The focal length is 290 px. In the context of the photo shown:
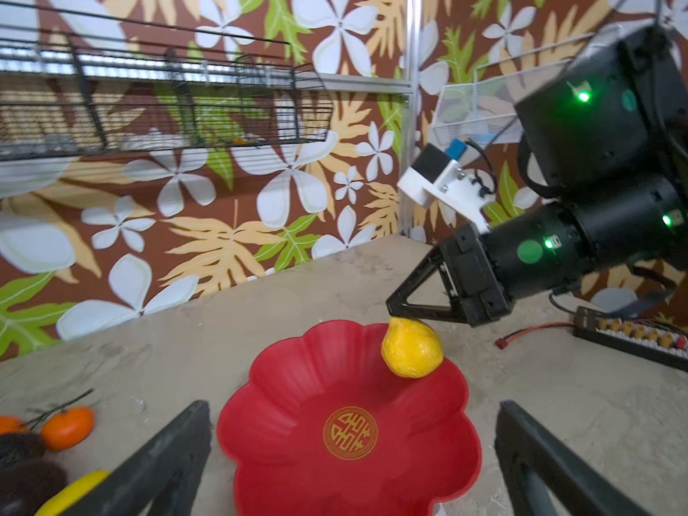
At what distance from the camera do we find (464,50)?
66.3cm

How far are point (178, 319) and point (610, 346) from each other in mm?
705

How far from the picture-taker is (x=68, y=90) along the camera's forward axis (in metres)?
0.44

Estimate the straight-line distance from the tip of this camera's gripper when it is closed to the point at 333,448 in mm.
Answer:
253

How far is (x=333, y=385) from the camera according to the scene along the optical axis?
0.38 meters

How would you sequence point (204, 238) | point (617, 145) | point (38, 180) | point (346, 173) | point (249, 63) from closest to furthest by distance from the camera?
1. point (617, 145)
2. point (38, 180)
3. point (249, 63)
4. point (204, 238)
5. point (346, 173)

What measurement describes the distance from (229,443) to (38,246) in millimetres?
471

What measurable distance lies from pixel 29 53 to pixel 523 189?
2.839ft

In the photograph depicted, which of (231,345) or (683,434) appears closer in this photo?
(683,434)

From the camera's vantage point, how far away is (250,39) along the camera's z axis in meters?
0.56

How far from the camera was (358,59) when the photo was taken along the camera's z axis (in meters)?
0.70

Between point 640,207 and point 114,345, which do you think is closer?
point 640,207

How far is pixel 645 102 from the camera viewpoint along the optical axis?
0.15 metres

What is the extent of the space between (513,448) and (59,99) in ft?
2.14

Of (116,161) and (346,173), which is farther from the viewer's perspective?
(346,173)

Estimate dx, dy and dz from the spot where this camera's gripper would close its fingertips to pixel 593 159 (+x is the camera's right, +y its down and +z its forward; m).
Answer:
(0.143, -0.103, 0.069)

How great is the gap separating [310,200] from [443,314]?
0.55 metres

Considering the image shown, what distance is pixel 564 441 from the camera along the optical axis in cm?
30.0

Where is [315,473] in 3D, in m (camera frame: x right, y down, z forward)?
(-0.027, 0.197, 0.286)

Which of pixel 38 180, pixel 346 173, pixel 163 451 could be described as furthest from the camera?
pixel 346 173

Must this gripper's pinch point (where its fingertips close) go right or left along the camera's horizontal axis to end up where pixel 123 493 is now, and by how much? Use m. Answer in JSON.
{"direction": "left", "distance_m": 0.048}

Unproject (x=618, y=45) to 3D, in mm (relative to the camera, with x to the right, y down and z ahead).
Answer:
(146, -105, 148)

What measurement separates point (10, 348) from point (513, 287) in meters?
0.74

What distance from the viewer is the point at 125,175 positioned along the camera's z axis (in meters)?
0.52

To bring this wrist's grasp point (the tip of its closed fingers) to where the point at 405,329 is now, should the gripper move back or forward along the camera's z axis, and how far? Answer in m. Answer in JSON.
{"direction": "forward", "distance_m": 0.168}

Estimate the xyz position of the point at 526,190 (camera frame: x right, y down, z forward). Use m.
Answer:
(0.405, -0.139, 0.624)

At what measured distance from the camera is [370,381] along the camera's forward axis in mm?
380
